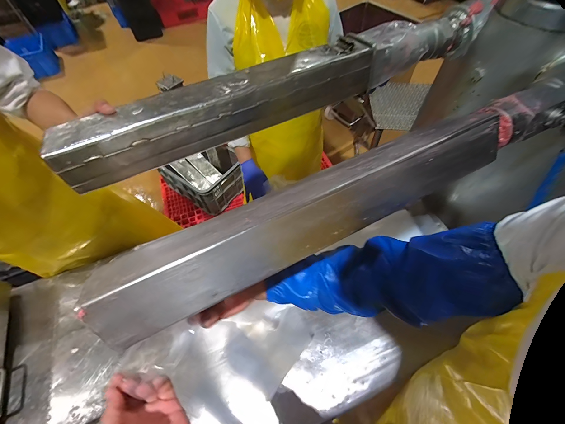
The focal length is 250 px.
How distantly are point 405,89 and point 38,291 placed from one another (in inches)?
80.80

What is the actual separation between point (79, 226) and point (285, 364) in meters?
0.746

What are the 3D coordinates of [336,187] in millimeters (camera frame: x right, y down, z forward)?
(70, -32, 329)

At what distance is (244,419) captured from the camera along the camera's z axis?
0.641m

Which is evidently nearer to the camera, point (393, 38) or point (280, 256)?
point (280, 256)

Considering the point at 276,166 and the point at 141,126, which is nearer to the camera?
the point at 141,126

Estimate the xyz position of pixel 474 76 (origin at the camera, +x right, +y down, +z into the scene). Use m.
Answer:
(0.412, -0.290, 0.543)

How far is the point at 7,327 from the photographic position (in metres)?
0.756

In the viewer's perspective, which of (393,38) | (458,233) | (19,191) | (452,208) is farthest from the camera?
(452,208)

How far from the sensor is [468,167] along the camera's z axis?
1.271ft

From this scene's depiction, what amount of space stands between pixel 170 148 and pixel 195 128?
0.061 meters

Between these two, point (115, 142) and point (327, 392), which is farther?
point (327, 392)

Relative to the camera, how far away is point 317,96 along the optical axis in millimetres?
523

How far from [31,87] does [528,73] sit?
104.7 cm

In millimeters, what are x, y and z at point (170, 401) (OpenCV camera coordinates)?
(-153, 258, 345)

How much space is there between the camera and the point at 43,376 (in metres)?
0.702

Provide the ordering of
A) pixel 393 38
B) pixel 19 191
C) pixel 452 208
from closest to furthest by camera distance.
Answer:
pixel 393 38 → pixel 19 191 → pixel 452 208

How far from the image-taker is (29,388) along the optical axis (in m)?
0.686

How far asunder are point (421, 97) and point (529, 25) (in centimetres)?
124.9

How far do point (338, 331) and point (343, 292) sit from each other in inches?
15.34

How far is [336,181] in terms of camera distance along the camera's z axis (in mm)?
341

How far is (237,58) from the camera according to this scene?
2.456 feet

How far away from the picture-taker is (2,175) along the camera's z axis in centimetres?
57.4
